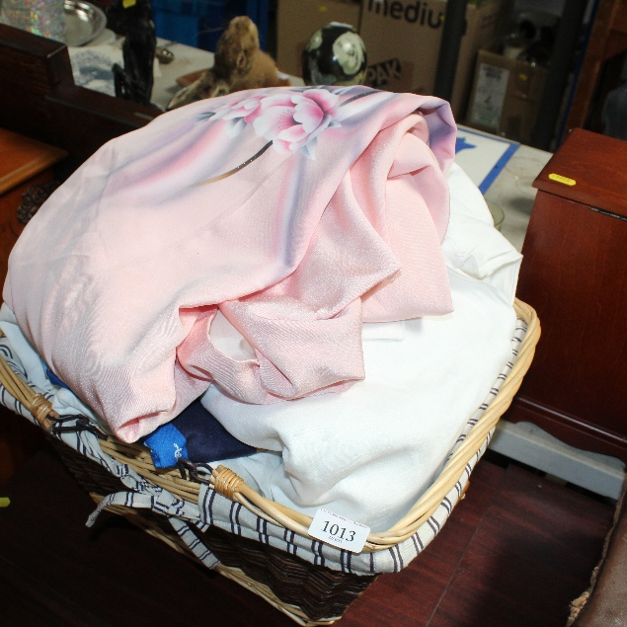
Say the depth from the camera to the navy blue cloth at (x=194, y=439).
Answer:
about 0.835 m
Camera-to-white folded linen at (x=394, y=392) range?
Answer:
about 0.822 m
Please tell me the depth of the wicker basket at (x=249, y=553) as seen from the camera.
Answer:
about 0.869 m
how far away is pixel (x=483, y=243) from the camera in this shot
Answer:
about 0.988 m
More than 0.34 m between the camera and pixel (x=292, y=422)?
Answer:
yes
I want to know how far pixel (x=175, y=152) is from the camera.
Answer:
about 0.896 m
